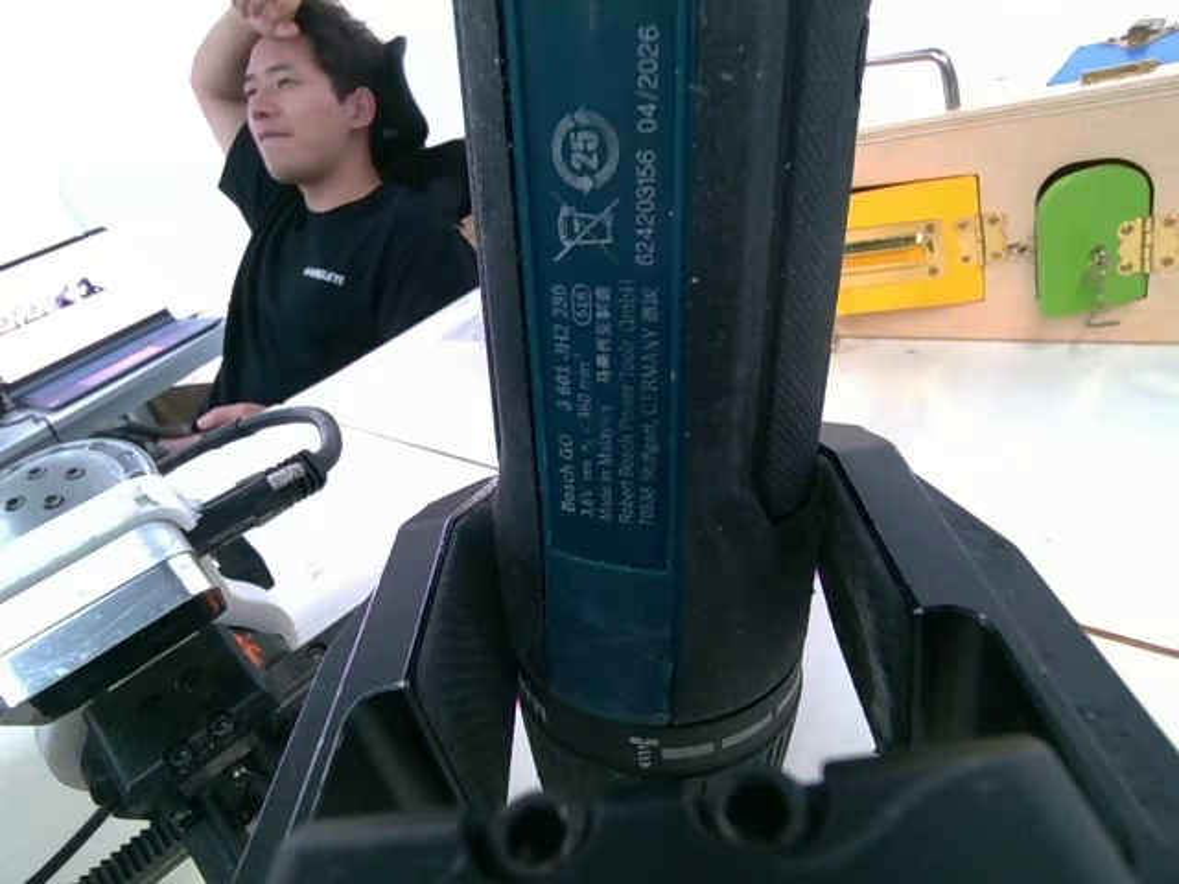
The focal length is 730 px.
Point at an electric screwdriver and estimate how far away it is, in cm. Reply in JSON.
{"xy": [660, 146], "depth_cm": 5.8}
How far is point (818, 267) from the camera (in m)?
0.065
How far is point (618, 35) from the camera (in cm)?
5.6
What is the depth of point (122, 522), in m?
0.151
